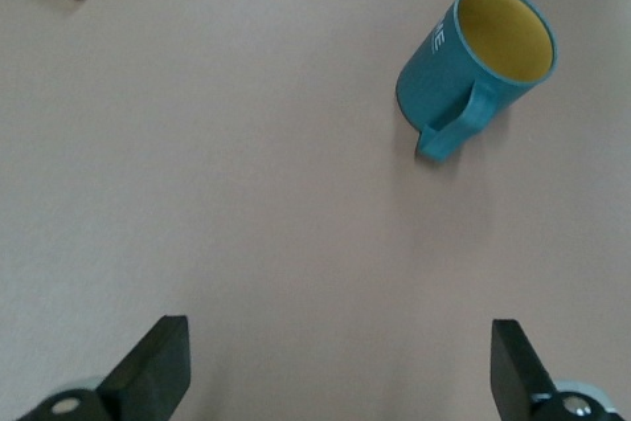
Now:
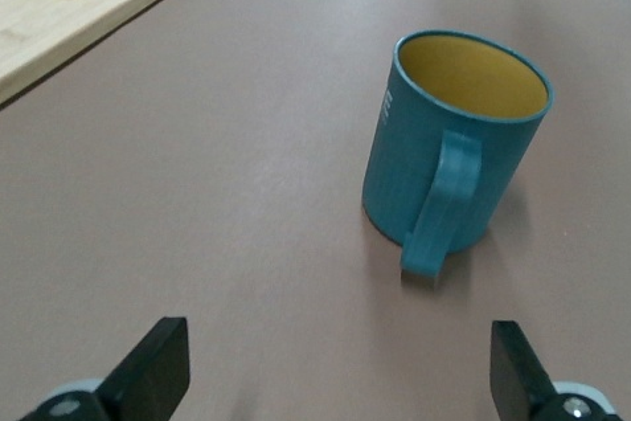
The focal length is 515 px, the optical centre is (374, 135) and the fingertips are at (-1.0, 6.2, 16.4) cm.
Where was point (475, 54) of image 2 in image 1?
[512, 11]
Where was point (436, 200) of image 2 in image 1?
[460, 125]
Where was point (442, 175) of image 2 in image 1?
[468, 110]
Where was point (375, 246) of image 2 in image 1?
[400, 127]
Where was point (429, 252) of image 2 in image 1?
[441, 148]
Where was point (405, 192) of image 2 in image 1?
[434, 102]
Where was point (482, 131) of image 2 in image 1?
[501, 86]
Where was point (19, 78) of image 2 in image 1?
out of view
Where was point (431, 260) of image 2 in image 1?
[441, 153]
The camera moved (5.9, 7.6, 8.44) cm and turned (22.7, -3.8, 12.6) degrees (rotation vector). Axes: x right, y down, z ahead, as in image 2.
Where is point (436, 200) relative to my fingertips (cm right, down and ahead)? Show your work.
Match in image 1: (460, 125)
Lens distortion: small
Without the rotation = (460, 125) rotated by (-22.7, 3.8, -12.6) degrees = (522, 313)
Parallax in y = 313 - 200 = 113 px
Pixels from centre = 313 - 135 = 178 px
Depth = (focal length * move down - pixels from centre * move ahead) / parallax = (515 * 7.6 - 178 * 8.44) / 113 = (3914 - 1502.32) / 113 = 2411.68 / 113 = 21.3 cm
Right of the camera = (x - centre x) * depth / focal length = (436 - 374) * 21.3 / 515 = 2.6 cm
Down from the camera = (y - centre y) * depth / focal length = (200 - 135) * 21.3 / 515 = 2.7 cm
From the fingertips = (right, down, depth) - fingertips = (2.6, 2.7, 21.3) - (-1.0, 6.2, 16.4) = (3.6, -3.5, 4.9) cm
Between the fingers? no
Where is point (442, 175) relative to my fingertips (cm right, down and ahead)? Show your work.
Match in image 1: (468, 110)
Lens distortion: small
Without the rotation = (468, 110) rotated by (-22.7, 3.8, -12.6) degrees = (525, 295)
Parallax in y = 295 - 175 = 120 px
Pixels from centre = 295 - 135 = 160 px
Depth = (focal length * move down - pixels from centre * move ahead) / parallax = (515 * 7.6 - 160 * 8.44) / 120 = (3914 - 1350.4) / 120 = 2563.6 / 120 = 21.4 cm
Right of the camera = (x - centre x) * depth / focal length = (442 - 374) * 21.4 / 515 = 2.8 cm
Down from the camera = (y - centre y) * depth / focal length = (175 - 135) * 21.4 / 515 = 1.7 cm
From the fingertips = (right, down, depth) - fingertips = (2.8, 1.7, 21.4) - (-1.0, 6.2, 16.4) = (3.8, -4.5, 5.0) cm
Between the fingers? no
